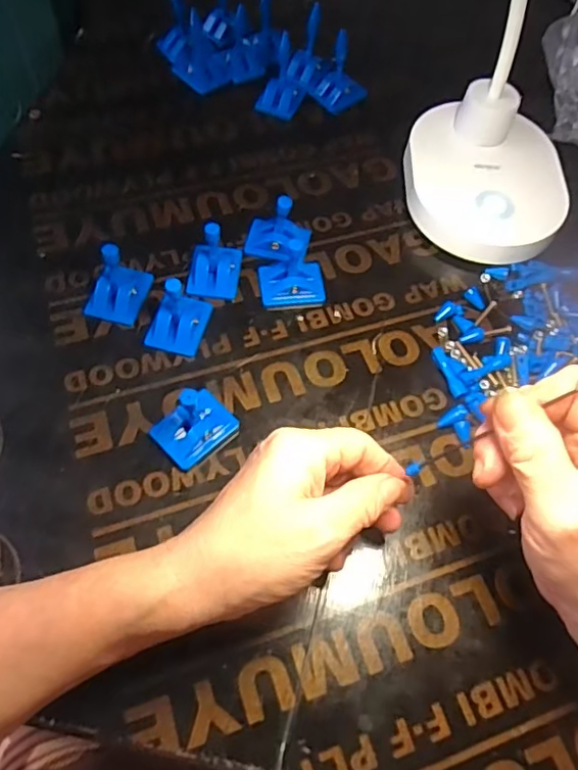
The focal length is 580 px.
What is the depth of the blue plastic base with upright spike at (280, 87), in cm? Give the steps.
Edge pixels: (288, 34), (258, 112)
True size: about 7.0 cm
Apparent size = sqrt((288 - 258)^2 + (112 - 34)^2) = 84 px
Distance from the camera = focal length * true size / apparent size = 580 * 7.0 / 84 = 48.3 cm
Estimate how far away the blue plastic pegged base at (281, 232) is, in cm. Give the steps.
Edge pixels: (247, 236), (310, 235)
True size: about 4.5 cm
Apparent size = sqrt((310 - 247)^2 + (236 - 235)^2) = 63 px
Distance from the camera = focal length * true size / apparent size = 580 * 4.5 / 63 = 41.4 cm
